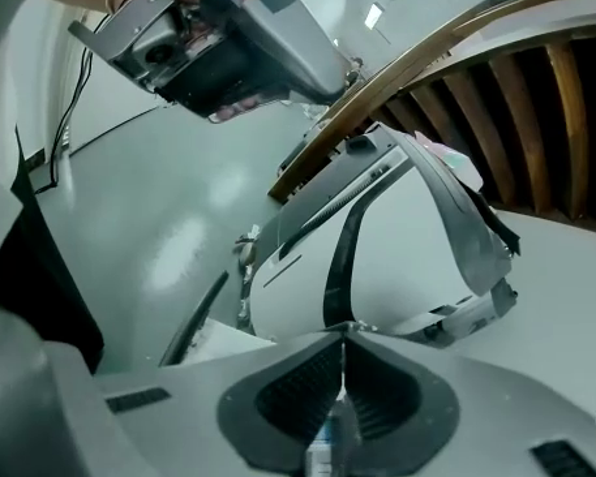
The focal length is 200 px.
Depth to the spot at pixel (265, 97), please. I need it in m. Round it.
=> 0.13 meters
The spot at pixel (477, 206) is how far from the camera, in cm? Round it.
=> 38 centimeters
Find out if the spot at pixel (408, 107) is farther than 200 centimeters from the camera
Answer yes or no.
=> no
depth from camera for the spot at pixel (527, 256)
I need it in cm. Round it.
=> 77 centimeters
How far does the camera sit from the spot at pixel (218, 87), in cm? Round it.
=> 12 centimeters
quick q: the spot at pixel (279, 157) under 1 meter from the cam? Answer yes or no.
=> no
